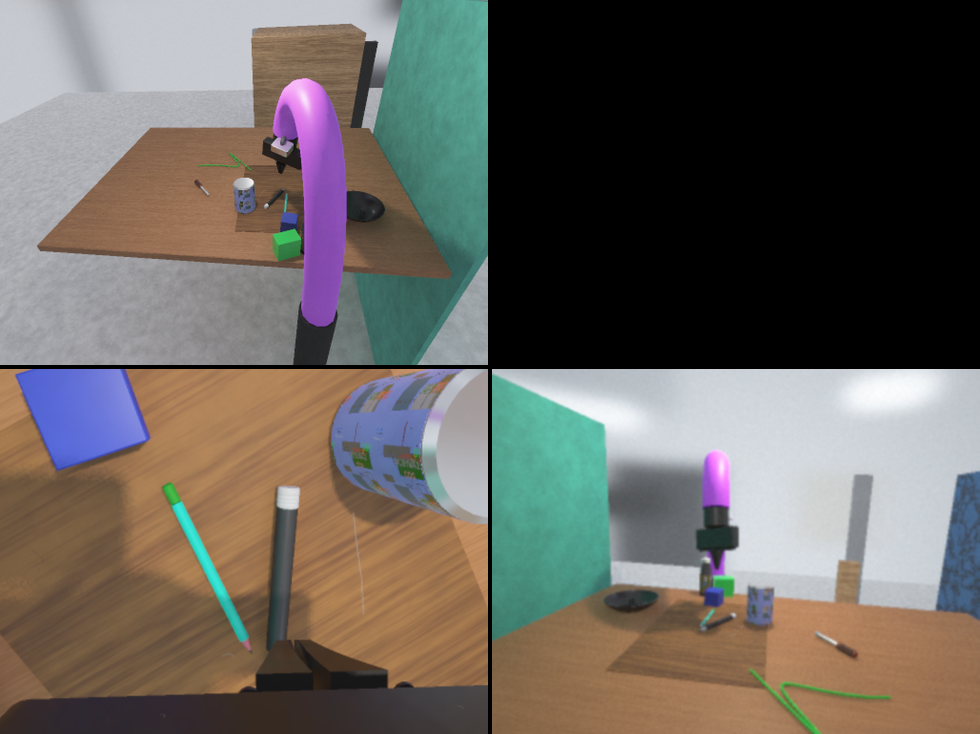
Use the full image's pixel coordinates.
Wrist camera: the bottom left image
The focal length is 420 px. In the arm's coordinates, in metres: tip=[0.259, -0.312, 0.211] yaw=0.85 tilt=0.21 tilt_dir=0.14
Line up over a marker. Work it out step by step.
Marker: pixel (282, 564)
Where the gripper would land: (229, 539)
Gap right in the image: about 0.034 m
Gap up in the image: about -0.016 m
Image right, in the arm's axes = (cos(yaw), sin(yaw)) = (cos(0.85), sin(0.85)) = (0.660, 0.751)
Image up, in the arm's axes = (-sin(yaw), cos(yaw)) = (-0.751, 0.660)
Move = gap right * image right + gap up * image up = 0.034 * (0.660, 0.751) + (-0.016) * (-0.751, 0.660) = (0.034, 0.015) m
Goal = tip + move = (0.259, -0.312) + (0.034, 0.015) = (0.293, -0.297) m
Distance to move = sqrt(0.034^2 + 0.015^2) = 0.037 m
Lined up already (within 0.02 m)? 0.037 >= 0.02, so no
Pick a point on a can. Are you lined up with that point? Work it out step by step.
Can: pixel (448, 438)
Where the gripper would land: (229, 539)
Gap right in the image: about 0.079 m
Gap up in the image: about 0.068 m
Image right, in the arm's axes = (cos(yaw), sin(yaw)) = (cos(0.85), sin(0.85)) = (0.660, 0.751)
Image up, in the arm's axes = (-sin(yaw), cos(yaw)) = (-0.751, 0.660)
Move = gap right * image right + gap up * image up = 0.079 * (0.660, 0.751) + 0.068 * (-0.751, 0.660) = (0.001, 0.104) m
Goal = tip + move = (0.259, -0.312) + (0.001, 0.104) = (0.260, -0.208) m
Distance to move = sqrt(0.001^2 + 0.104^2) = 0.104 m
Lined up (within 0.02 m)? 0.104 >= 0.02, so no
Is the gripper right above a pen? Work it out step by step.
Pen: pixel (205, 564)
Where the gripper would land: (229, 539)
Gap right in the image: about -0.017 m
Gap up in the image: about -0.014 m
Image right, in the arm's axes = (cos(yaw), sin(yaw)) = (cos(0.85), sin(0.85)) = (0.660, 0.751)
Image up, in the arm's axes = (-sin(yaw), cos(yaw)) = (-0.751, 0.660)
Move = gap right * image right + gap up * image up = -0.017 * (0.660, 0.751) + (-0.014) * (-0.751, 0.660) = (-0.001, -0.022) m
Goal = tip + move = (0.259, -0.312) + (-0.001, -0.022) = (0.258, -0.334) m
Distance to move = sqrt((-0.001)^2 + (-0.022)^2) = 0.022 m
Lined up (within 0.02 m)? 0.022 >= 0.02, so no
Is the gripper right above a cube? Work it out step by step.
Cube: pixel (84, 406)
Where the gripper would land: (229, 539)
Gap right in the image: about -0.076 m
Gap up in the image: about 0.088 m
Image right, in the arm's axes = (cos(yaw), sin(yaw)) = (cos(0.85), sin(0.85)) = (0.660, 0.751)
Image up, in the arm's axes = (-sin(yaw), cos(yaw)) = (-0.751, 0.660)
Move = gap right * image right + gap up * image up = -0.076 * (0.660, 0.751) + 0.088 * (-0.751, 0.660) = (-0.116, 0.001) m
Goal = tip + move = (0.259, -0.312) + (-0.116, 0.001) = (0.143, -0.311) m
Distance to move = sqrt((-0.116)^2 + 0.001^2) = 0.116 m
Lined up (within 0.02 m)? 0.116 >= 0.02, so no
